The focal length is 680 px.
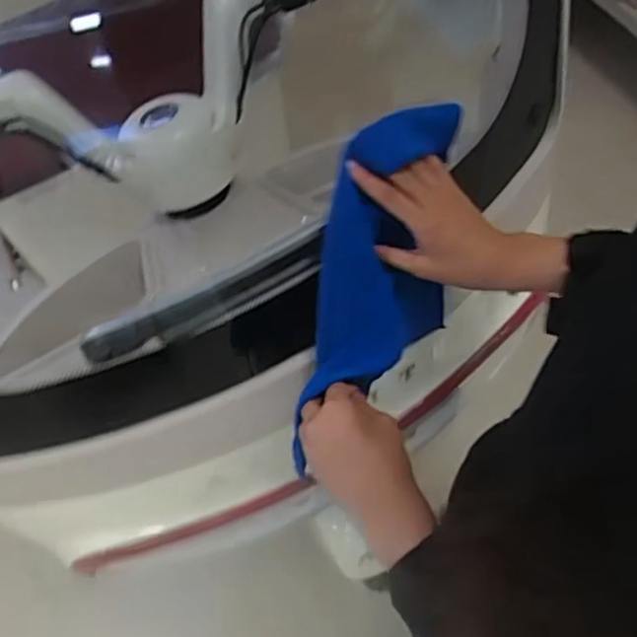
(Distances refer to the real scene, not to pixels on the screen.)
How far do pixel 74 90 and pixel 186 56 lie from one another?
261 millimetres

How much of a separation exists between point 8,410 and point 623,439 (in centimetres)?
54.4

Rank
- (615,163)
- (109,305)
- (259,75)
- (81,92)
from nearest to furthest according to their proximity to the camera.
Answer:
(109,305), (259,75), (81,92), (615,163)

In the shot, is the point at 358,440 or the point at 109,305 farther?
the point at 109,305

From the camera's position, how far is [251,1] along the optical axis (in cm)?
77.2

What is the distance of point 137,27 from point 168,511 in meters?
1.053

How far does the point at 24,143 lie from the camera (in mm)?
724

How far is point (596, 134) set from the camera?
191.9 cm

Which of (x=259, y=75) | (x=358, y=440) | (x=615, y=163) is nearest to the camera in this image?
(x=358, y=440)

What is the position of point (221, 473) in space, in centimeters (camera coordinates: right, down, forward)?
(-10.1, 16.1, 70.8)

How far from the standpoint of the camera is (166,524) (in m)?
0.736

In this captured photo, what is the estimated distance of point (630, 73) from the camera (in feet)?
6.266

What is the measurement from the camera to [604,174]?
1.939 meters

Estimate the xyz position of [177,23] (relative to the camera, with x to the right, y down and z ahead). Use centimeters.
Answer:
(-29.1, -61.1, 141.1)

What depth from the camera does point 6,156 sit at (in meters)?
0.738

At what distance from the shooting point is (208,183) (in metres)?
0.872

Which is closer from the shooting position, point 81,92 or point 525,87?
point 525,87

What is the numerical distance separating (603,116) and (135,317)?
5.609 feet

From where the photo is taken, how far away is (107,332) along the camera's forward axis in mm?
606

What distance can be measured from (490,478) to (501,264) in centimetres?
20.5

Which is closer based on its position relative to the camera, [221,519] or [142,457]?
[142,457]

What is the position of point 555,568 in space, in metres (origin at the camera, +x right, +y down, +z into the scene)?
(0.211, 0.222, 0.606)

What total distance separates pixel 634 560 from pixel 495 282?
27.0 cm
